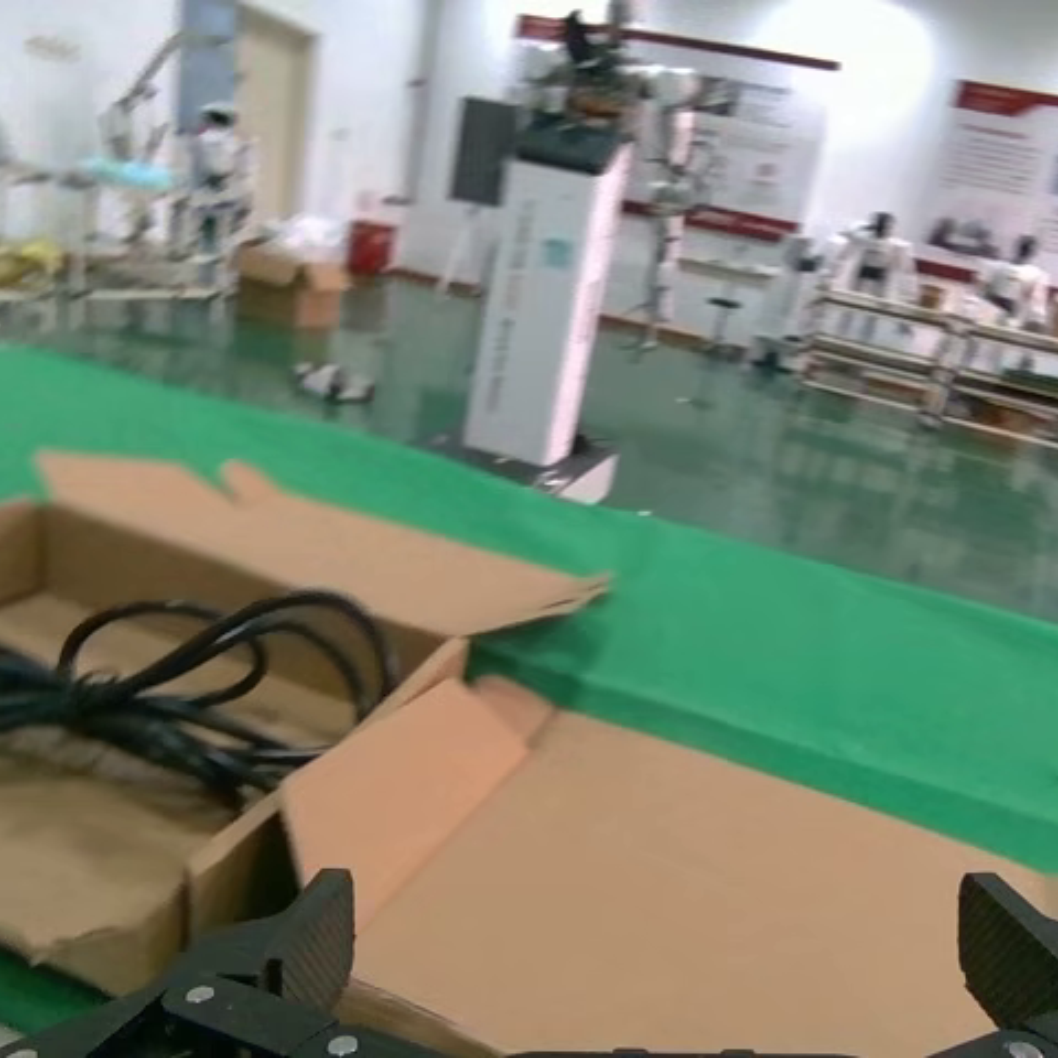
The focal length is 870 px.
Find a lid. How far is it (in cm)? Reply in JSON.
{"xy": [426, 583], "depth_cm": 54.8}
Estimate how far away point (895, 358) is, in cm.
599.1
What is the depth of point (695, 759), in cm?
42.8
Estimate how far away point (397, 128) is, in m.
6.731
